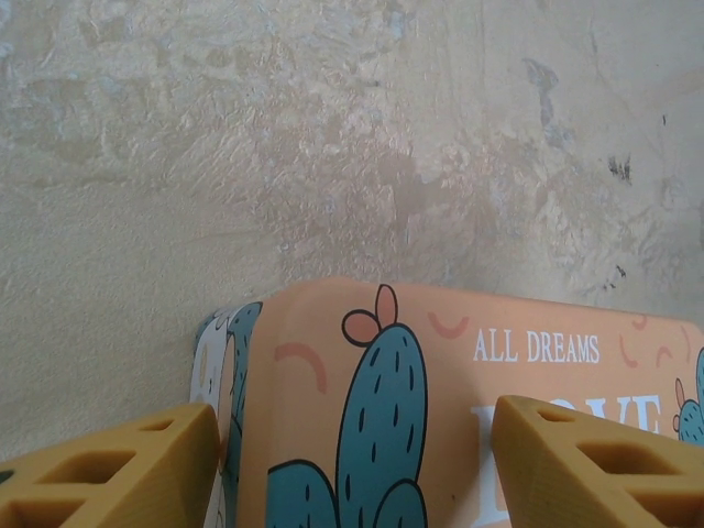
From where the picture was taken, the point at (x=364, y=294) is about 8.0cm away.
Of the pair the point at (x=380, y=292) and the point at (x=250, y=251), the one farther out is the point at (x=250, y=251).
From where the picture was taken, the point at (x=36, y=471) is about 6.4cm away.
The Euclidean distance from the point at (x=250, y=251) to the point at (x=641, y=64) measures 36.6cm.
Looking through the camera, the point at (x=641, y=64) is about 34.0cm away.
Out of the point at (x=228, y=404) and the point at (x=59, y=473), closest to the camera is the point at (x=59, y=473).
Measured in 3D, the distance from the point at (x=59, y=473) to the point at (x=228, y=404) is 3.1cm.
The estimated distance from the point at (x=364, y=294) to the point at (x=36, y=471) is 5.9cm.
